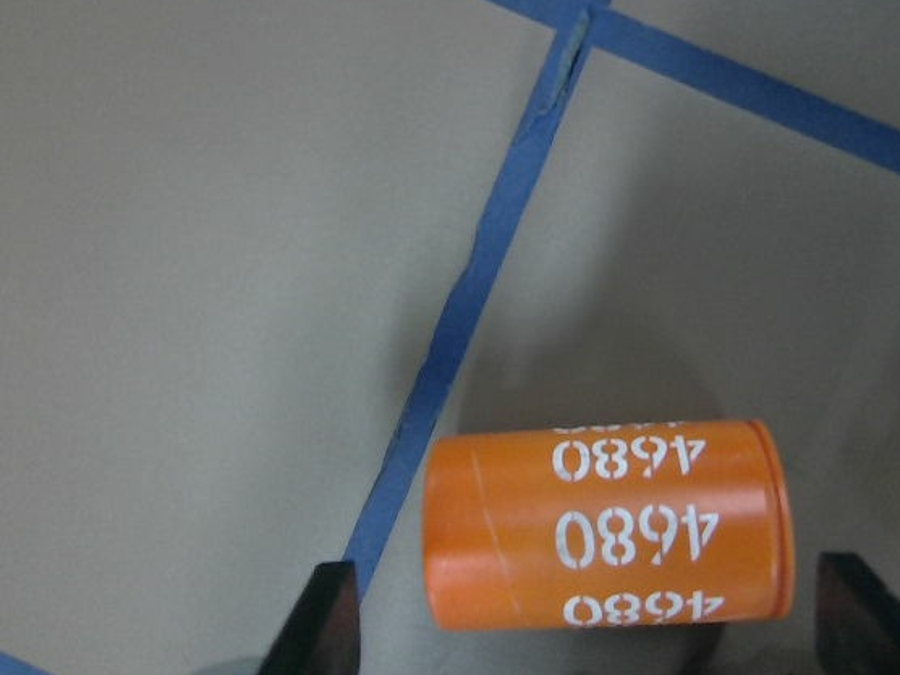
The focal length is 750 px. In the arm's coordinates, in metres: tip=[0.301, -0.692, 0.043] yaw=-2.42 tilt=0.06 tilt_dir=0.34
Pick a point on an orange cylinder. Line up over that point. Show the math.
Orange cylinder: at (606, 528)
Where the gripper would land: (580, 570)
Gap right in the picture ≈ 0.007 m
Gap up in the picture ≈ 0.009 m
Picture right, in the arm's axes = (cos(yaw), sin(yaw)) = (cos(-2.42), sin(-2.42)) = (-0.751, -0.661)
Picture up, in the arm's axes = (-sin(yaw), cos(yaw)) = (0.661, -0.751)
Move = gap right × picture right + gap up × picture up = 0.007 × (-0.751, -0.661) + 0.009 × (0.661, -0.751) = (0.001, -0.011) m
Goal = tip + move = (0.301, -0.692) + (0.001, -0.011) = (0.302, -0.703) m
Length of the move = √(0.001² + (-0.011)²) = 0.011 m
Lined up already (within 0.02 m)? 0.011 < 0.02, so yes
